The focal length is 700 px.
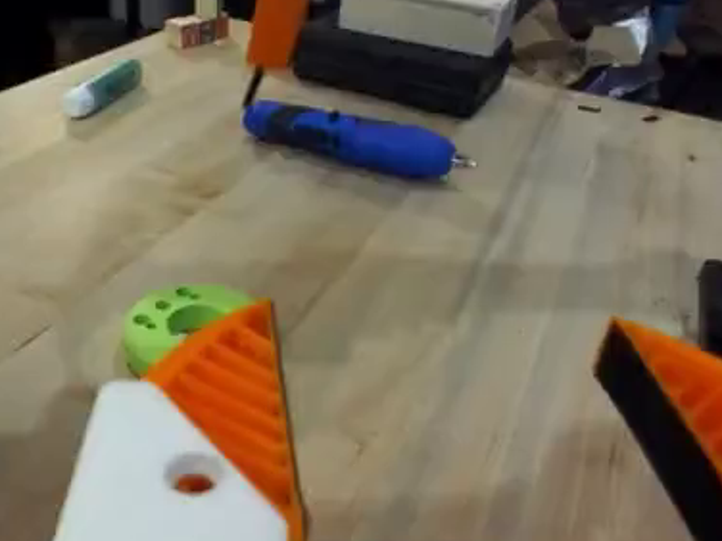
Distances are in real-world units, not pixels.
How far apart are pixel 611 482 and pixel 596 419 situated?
1.90 inches

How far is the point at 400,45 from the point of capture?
0.831 meters

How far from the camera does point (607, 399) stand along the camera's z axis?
17.34 inches

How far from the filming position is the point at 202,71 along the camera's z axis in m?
0.860

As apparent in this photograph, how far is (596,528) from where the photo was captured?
35.7 centimetres

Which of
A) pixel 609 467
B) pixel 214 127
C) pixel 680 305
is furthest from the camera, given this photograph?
pixel 214 127

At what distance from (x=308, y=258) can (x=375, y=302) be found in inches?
2.74

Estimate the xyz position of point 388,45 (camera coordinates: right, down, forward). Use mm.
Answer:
(30, -259, 828)

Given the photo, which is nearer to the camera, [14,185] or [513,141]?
[14,185]

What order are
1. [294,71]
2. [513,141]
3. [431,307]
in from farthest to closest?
[294,71] > [513,141] > [431,307]

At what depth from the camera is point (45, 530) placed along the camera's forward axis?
30.4 cm

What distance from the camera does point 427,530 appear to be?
339mm

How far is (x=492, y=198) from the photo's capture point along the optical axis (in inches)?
25.65

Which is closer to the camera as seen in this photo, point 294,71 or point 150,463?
point 150,463

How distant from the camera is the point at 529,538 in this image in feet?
1.135

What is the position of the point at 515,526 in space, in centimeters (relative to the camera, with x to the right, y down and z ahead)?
(7.6, 12.7, 35.0)

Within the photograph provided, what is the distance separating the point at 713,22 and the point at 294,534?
1886mm

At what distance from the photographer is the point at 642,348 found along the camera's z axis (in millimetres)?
186

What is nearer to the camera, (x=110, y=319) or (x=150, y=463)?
(x=150, y=463)

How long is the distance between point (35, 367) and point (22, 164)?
28.1 cm

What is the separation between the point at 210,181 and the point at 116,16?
2.625 metres

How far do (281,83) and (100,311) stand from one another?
1.619 feet

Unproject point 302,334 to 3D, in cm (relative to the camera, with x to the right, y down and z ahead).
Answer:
(-3.8, 4.2, 45.2)
